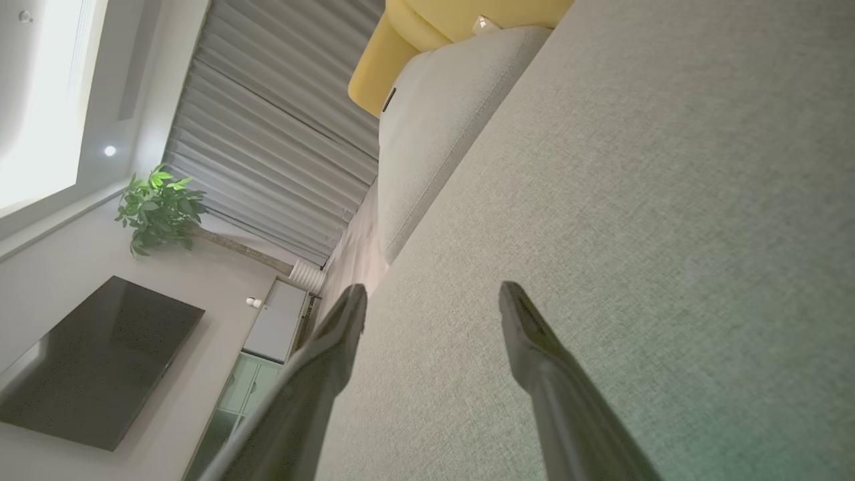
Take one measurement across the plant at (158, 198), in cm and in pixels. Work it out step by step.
Real size ~ 75.2 cm
Edges: (154, 168), (165, 245)
Size in pixels = sqrt((165 - 154)**2 + (245 - 168)**2) = 78 px
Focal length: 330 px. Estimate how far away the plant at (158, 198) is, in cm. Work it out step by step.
Depth = focal length * real size / size in pixels = 330 * 75.2 / 78 = 318.2 cm
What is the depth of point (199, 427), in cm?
222.6
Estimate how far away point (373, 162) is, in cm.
386.7
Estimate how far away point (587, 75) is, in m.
0.248
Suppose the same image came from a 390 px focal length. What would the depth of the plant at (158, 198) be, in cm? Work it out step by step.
Depth = focal length * real size / size in pixels = 390 * 75.2 / 78 = 376.0 cm
